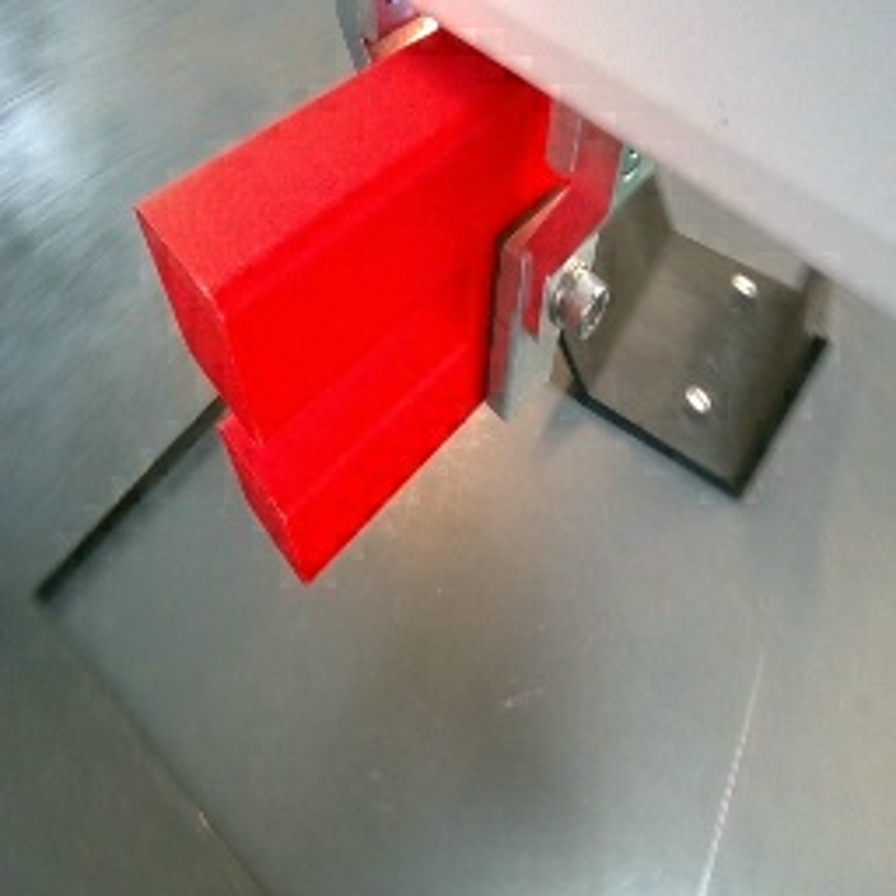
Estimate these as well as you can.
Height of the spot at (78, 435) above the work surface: 2.8 cm
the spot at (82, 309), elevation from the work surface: 5.0 cm
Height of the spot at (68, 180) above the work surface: 7.5 cm
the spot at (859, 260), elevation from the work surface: 16.9 cm
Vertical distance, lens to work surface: 20.7 cm
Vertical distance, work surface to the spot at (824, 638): 0.0 cm
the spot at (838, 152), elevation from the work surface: 17.6 cm
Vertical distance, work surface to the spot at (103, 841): 3.1 cm
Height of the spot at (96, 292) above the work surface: 5.1 cm
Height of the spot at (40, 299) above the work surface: 5.7 cm
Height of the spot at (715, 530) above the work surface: 0.0 cm
